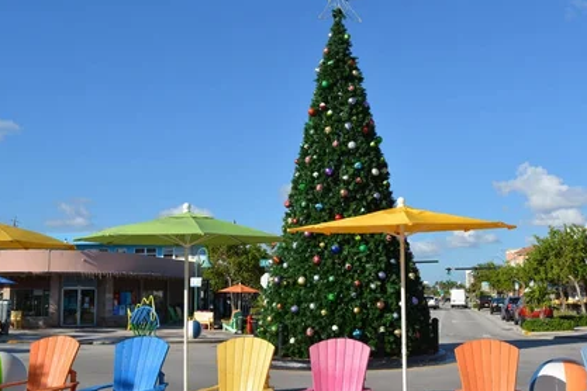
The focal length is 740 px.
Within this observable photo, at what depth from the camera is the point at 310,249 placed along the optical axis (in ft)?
56.4

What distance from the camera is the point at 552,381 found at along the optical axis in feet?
28.9

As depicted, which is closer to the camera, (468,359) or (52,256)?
(468,359)

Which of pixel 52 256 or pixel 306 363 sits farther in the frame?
pixel 52 256

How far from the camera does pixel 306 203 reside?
1733 centimetres

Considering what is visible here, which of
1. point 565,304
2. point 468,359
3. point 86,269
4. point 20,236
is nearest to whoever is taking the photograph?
point 468,359

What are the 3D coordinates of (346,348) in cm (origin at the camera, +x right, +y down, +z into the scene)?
(59, 167, 809)

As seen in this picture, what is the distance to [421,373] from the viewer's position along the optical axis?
51.0 ft

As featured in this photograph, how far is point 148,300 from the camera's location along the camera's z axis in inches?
1489

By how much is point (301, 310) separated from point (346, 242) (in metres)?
1.84

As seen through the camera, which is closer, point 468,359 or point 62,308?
point 468,359

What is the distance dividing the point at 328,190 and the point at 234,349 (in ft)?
30.3

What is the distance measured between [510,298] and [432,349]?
100ft

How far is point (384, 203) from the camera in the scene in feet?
56.9

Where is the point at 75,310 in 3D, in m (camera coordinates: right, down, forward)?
(-11.27, 5.94, 38.96)

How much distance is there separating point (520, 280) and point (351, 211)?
46.6 m

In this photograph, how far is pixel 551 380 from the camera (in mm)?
8836

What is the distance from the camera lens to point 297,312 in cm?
1689

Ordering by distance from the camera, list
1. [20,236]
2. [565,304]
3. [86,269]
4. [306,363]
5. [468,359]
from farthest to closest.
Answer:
[565,304], [86,269], [306,363], [20,236], [468,359]

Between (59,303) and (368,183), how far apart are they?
85.4 ft

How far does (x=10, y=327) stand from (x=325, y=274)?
26.3 metres

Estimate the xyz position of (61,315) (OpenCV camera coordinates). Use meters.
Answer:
(-11.88, 6.17, 38.61)

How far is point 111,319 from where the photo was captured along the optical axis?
130 ft
